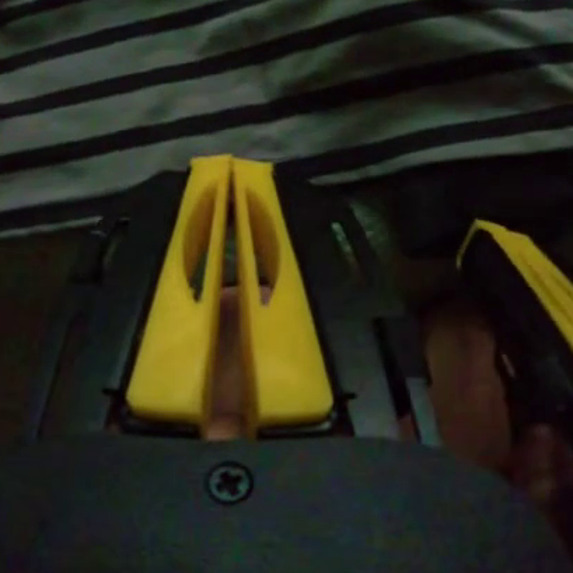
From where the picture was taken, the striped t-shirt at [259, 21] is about 21.7 cm away.
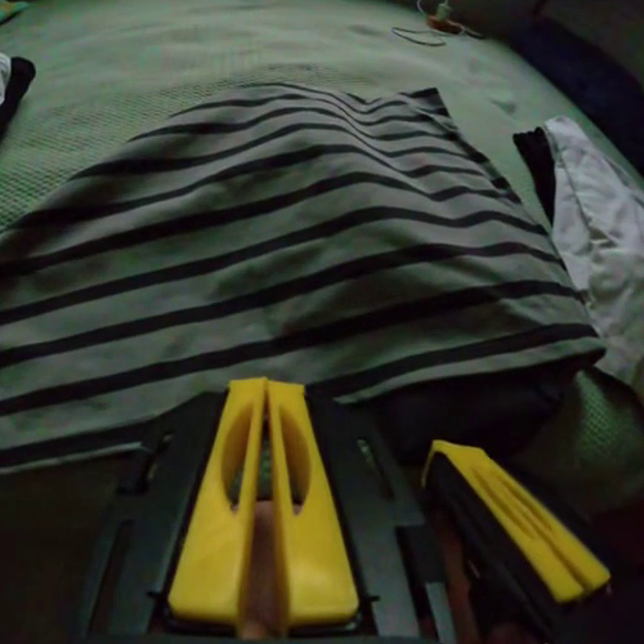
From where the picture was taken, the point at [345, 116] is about 41.2 cm away.
